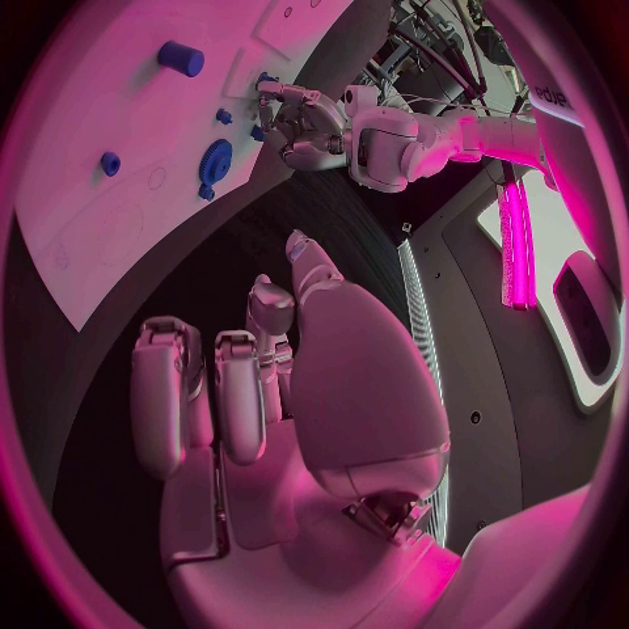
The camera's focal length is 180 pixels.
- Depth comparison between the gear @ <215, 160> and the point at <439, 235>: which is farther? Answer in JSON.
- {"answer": "point at <439, 235>"}
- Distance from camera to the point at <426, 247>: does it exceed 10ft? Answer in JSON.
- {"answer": false}
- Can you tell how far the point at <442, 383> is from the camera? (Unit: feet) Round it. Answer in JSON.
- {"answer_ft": 4}
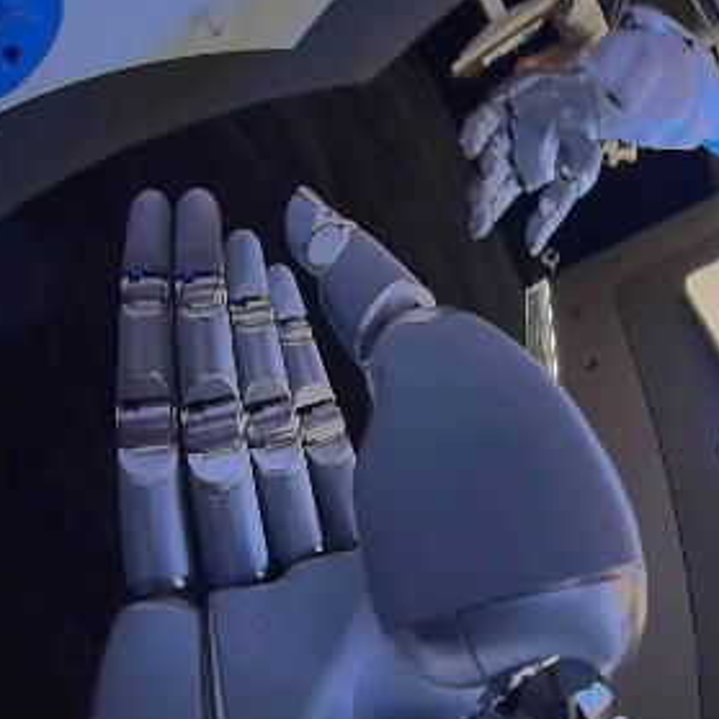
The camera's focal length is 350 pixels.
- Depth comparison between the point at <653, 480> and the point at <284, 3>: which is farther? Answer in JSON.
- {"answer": "point at <653, 480>"}
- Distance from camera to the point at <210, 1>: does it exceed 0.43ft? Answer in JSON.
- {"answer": true}
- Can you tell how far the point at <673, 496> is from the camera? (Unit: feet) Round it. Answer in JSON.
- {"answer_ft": 4}
